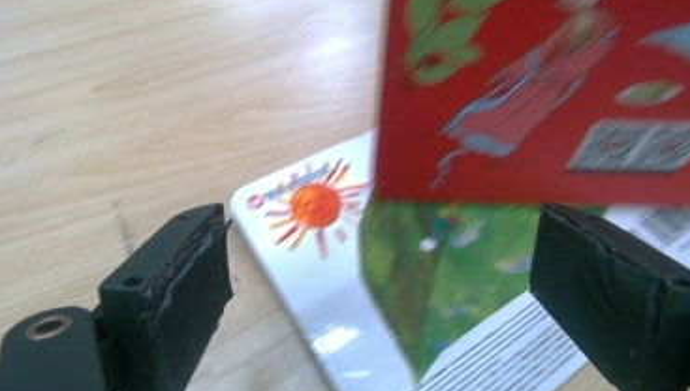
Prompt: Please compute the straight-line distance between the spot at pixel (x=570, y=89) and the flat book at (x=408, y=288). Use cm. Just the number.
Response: 8.9

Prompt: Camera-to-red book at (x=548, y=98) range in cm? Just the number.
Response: 14.1

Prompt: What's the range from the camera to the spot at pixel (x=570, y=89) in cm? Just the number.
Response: 13.9

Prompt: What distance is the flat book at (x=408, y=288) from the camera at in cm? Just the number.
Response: 15.2

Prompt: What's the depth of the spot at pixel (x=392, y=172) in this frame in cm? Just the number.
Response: 16.2

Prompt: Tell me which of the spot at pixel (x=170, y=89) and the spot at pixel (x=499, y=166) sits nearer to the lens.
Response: spot at pixel (x=499, y=166)

